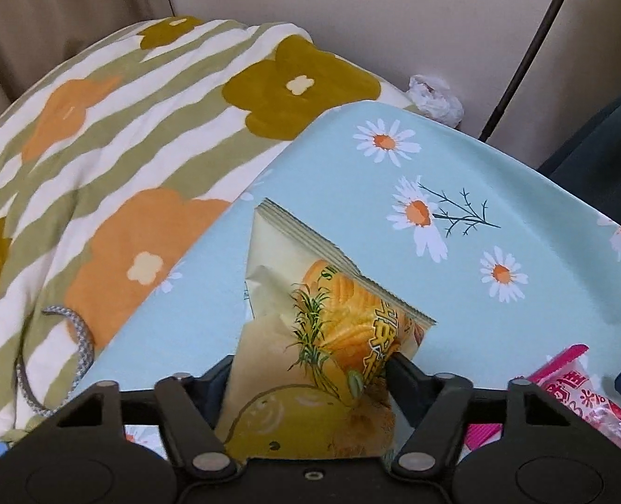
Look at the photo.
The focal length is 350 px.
1. How far into the scene is the point at x=516, y=64, counting from the camera? (Unit: m) Digits only.
0.570
2. 0.043 m: is the point at x=414, y=408 farther than that from the camera?
Yes.
3. What's the camera's distance to the point at x=577, y=381? (Unit: m) Digits only.
0.146
4. what's the real distance the point at x=414, y=408 to the point at x=577, y=381
(Unit: m) Digits only.
0.128
